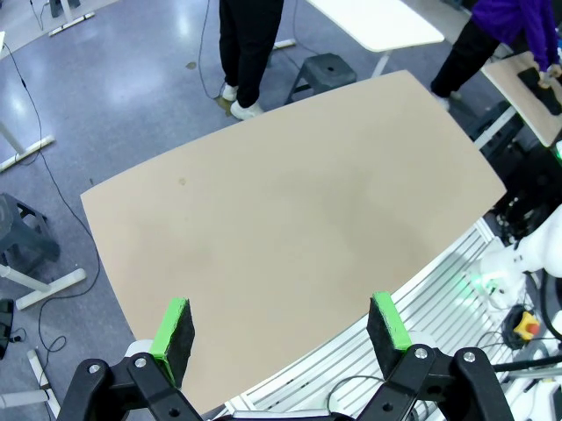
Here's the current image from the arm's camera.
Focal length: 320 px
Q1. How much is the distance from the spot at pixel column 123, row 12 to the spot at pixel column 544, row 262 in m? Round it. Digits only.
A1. 3.5

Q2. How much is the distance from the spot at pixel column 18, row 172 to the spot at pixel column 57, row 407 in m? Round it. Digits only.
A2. 1.5

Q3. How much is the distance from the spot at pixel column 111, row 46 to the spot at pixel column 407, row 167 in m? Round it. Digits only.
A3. 2.5

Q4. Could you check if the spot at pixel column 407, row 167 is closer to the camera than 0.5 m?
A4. No.

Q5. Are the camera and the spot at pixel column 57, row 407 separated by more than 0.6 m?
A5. Yes.

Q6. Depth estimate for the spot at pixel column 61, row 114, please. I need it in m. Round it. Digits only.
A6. 1.8

